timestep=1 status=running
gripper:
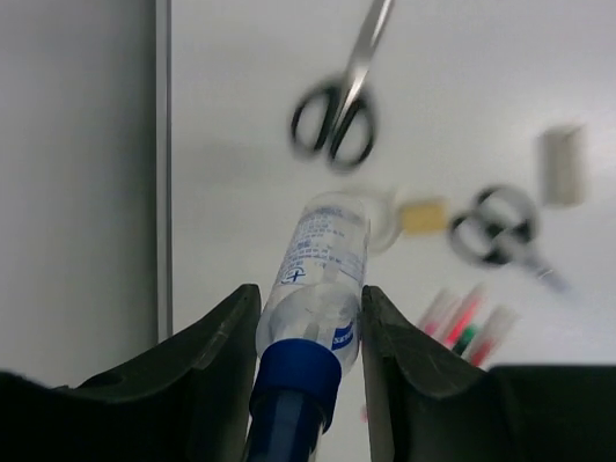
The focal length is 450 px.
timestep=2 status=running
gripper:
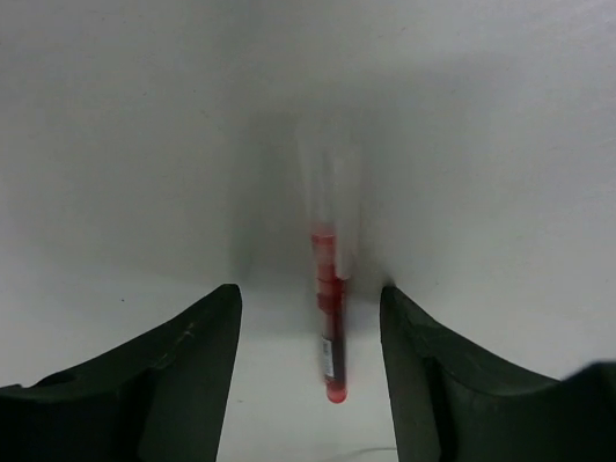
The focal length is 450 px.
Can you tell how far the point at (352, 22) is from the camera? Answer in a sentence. The camera is separated from the point at (352, 22) by 3.4 in.
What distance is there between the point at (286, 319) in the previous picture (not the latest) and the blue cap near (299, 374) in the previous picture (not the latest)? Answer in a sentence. Taking depth into account, the point at (286, 319) in the previous picture (not the latest) and the blue cap near (299, 374) in the previous picture (not the latest) are 0.8 in apart.
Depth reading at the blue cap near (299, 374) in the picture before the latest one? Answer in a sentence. The estimated depth of the blue cap near (299, 374) in the picture before the latest one from the camera is 4.3 in.
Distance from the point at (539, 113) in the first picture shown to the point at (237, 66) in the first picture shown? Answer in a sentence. The real-world distance between the point at (237, 66) in the first picture shown and the point at (539, 113) in the first picture shown is approximately 8.9 in.
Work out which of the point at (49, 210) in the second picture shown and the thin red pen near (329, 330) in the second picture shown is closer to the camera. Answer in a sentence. Of the point at (49, 210) in the second picture shown and the thin red pen near (329, 330) in the second picture shown, the camera is closer to the point at (49, 210) in the second picture shown.
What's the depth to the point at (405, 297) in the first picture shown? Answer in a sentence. The point at (405, 297) in the first picture shown lies at roughly 14.3 in from the camera.
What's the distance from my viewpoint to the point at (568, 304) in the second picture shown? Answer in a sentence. The point at (568, 304) in the second picture shown has a depth from the camera of 5.5 in.
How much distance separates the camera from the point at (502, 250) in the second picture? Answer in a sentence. The point at (502, 250) in the second picture sits 5.0 in from the camera.
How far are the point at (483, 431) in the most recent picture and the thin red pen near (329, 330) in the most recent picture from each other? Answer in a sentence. The thin red pen near (329, 330) in the most recent picture lies at a distance from the point at (483, 431) in the most recent picture of about 4.5 in.
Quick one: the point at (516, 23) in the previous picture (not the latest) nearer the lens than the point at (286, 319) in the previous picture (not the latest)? no
